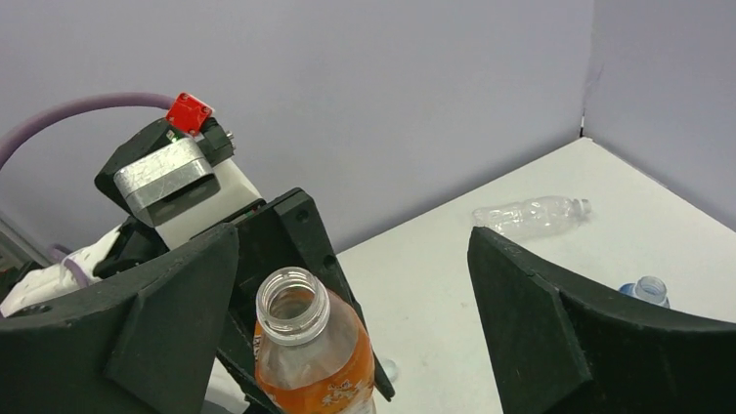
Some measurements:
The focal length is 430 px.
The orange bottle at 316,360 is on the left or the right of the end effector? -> left
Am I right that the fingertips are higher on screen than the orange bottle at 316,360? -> yes
